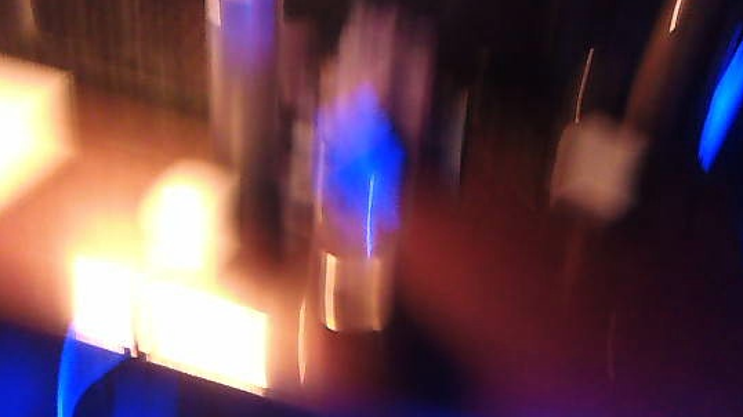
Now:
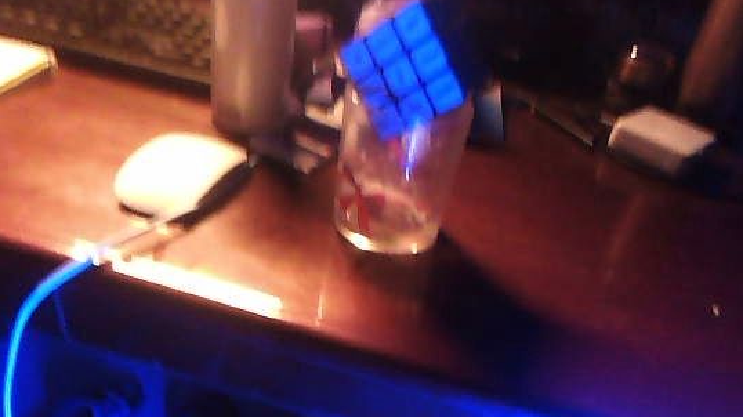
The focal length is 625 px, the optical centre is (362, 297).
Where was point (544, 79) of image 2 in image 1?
[507, 108]
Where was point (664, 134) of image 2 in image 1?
[599, 172]
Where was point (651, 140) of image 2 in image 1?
[586, 178]
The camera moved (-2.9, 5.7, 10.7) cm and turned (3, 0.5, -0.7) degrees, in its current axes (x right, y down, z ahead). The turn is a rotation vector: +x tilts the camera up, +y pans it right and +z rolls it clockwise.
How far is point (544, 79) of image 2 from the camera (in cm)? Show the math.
In image 1: (507, 108)
Lens distortion: small
Corrected for the turn = (507, 108) rotated by (-3, -0.5, 0.7) degrees = (501, 145)
Disparity in y = 145 − 79 = 66 px
Pixels from centre = 145 − 297 = -152 px
Depth = (focal length × move down − pixels from centre × move ahead) / disparity = (625 × 5.7 − (-152) × 10.7) / 66 = (3562.5 − (-1626.4)) / 66 = 5188.9 / 66 = 78.6 cm
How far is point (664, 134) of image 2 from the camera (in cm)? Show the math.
In image 1: (599, 172)
Lens distortion: small
Corrected for the turn = (599, 172) rotated by (-3, -0.5, 0.7) degrees = (592, 209)
Disparity in y = 209 − 134 = 75 px
Pixels from centre = 209 − 297 = -88 px
Depth = (focal length × move down − pixels from centre × move ahead) / disparity = (625 × 5.7 − (-88) × 10.7) / 75 = (3562.5 − (-941.6)) / 75 = 4504.1 / 75 = 60.1 cm
